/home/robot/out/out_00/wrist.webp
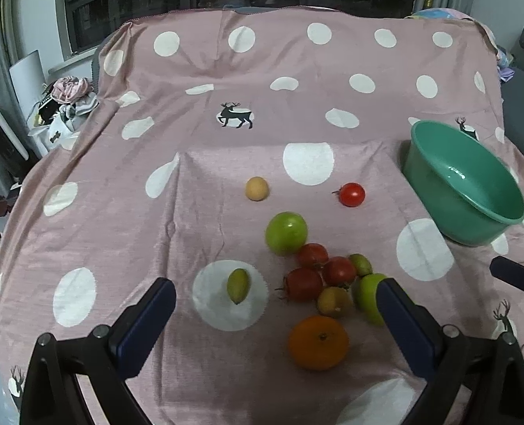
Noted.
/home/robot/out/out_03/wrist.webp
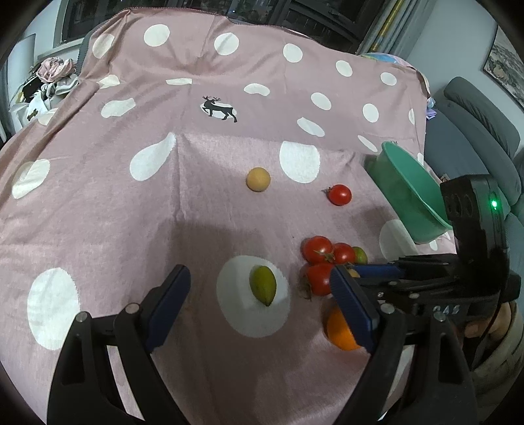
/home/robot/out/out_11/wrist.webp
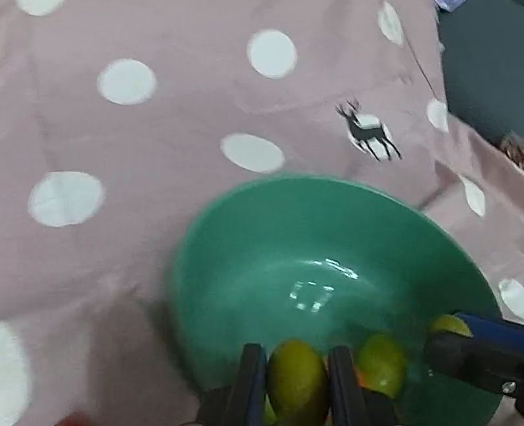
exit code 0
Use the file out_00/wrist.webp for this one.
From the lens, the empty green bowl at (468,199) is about 17 centimetres away.
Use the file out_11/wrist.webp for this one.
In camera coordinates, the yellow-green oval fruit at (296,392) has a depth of 10 centimetres.
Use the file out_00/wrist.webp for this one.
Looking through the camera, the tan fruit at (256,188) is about 27 centimetres away.
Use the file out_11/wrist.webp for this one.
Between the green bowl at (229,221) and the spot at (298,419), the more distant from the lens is the green bowl at (229,221).
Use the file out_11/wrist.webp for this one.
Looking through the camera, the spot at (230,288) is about 28 centimetres away.
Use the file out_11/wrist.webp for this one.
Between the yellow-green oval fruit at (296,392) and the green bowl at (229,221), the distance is 16 centimetres.
